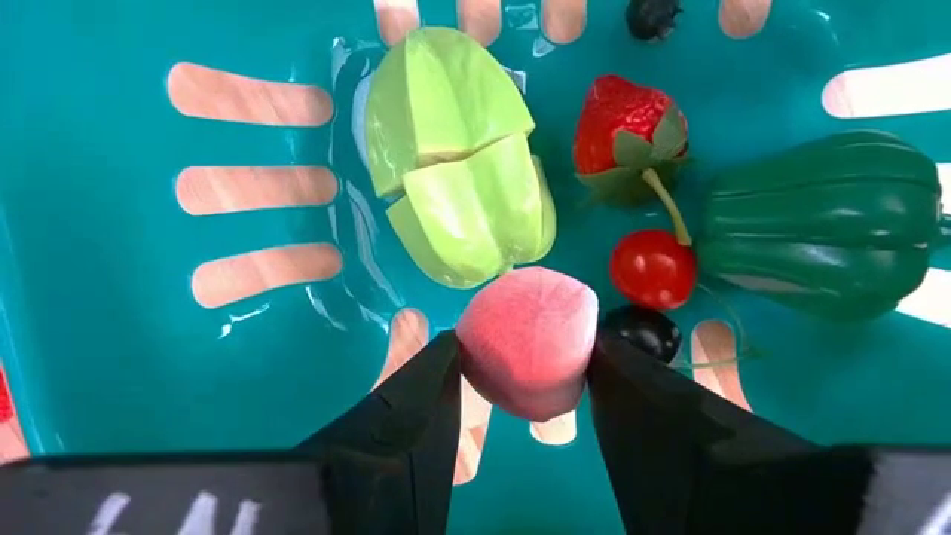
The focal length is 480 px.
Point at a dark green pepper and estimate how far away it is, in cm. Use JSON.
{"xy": [826, 225], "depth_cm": 11.5}
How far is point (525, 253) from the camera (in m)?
0.13
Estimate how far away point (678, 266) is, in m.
0.14
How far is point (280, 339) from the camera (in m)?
0.15
